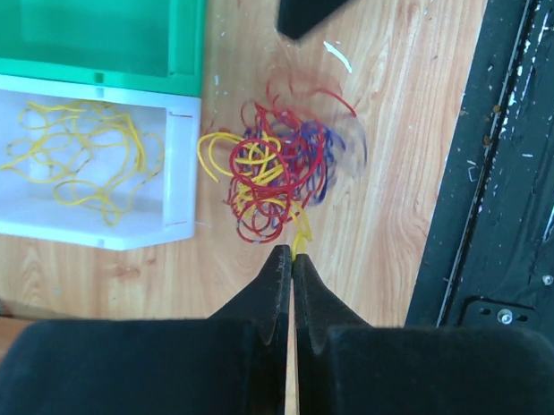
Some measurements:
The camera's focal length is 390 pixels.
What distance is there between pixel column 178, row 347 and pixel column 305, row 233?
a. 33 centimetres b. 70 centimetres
a.

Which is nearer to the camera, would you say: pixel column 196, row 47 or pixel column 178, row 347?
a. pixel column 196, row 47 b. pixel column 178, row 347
b.

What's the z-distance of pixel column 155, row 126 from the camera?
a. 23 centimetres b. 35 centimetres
b.

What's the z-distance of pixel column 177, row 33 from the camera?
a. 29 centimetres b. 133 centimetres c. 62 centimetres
a.

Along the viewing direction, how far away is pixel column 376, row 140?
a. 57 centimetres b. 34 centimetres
b.

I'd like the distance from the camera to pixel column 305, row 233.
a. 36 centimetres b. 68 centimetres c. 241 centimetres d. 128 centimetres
a.

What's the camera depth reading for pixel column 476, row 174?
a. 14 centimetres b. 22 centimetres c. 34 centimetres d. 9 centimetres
c.

